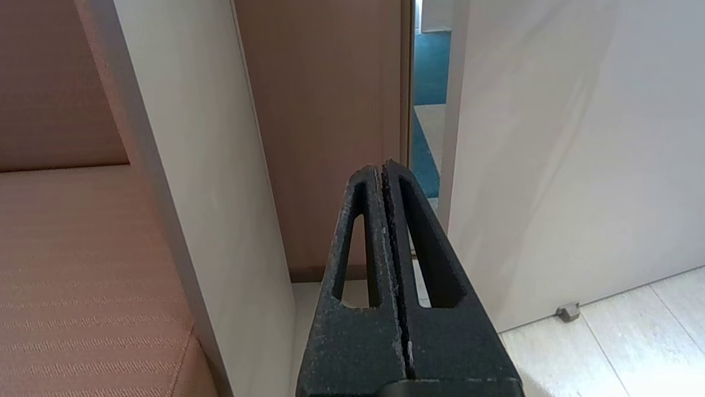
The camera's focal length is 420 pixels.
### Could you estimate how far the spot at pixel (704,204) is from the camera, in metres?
Its depth is about 0.886 metres.

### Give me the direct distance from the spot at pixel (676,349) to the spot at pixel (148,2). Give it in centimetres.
Around 110.3 centimetres.

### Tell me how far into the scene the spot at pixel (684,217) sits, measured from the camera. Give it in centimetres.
I'd estimate 89.4 centimetres.

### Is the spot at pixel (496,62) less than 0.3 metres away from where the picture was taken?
no

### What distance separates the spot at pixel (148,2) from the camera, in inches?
Roughly 15.6 inches from the viewpoint.

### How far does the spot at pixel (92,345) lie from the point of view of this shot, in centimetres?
Maybe 47.6 centimetres.

